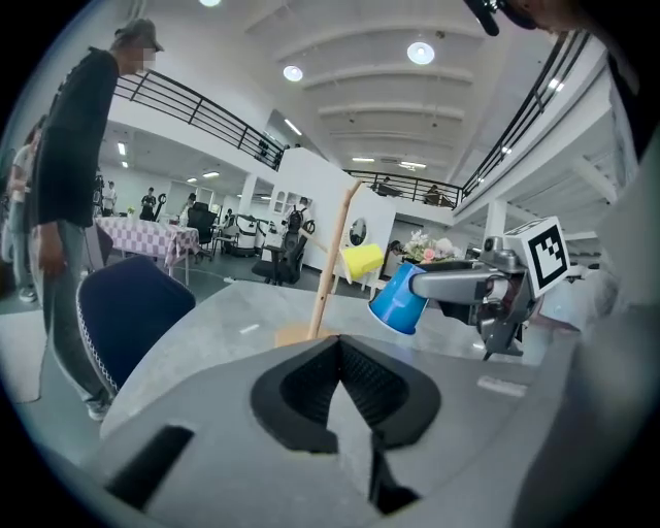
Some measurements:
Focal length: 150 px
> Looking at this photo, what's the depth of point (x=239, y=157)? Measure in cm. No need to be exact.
~338cm
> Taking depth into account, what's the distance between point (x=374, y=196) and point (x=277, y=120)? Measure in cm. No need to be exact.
~515cm
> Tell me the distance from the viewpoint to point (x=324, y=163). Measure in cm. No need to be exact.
~400cm
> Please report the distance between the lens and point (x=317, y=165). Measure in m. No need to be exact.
~4.07m
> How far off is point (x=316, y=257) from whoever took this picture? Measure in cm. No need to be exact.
~428cm
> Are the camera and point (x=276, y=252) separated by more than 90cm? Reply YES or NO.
YES
